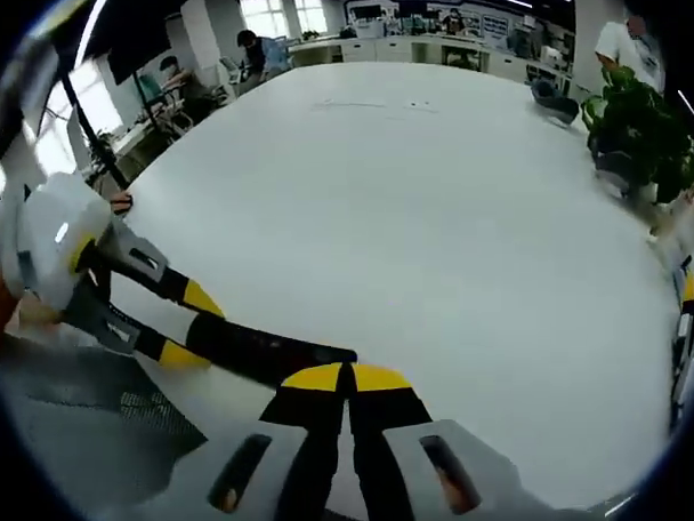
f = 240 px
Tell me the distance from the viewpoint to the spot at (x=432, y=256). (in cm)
20.1cm or so.

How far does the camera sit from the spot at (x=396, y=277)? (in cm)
I'd say 19.5cm.

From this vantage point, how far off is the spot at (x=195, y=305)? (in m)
Estimated at 0.168m.

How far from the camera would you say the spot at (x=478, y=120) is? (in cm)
It's roughly 34.5cm from the lens.

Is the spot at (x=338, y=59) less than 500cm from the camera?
yes

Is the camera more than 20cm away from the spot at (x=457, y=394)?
no

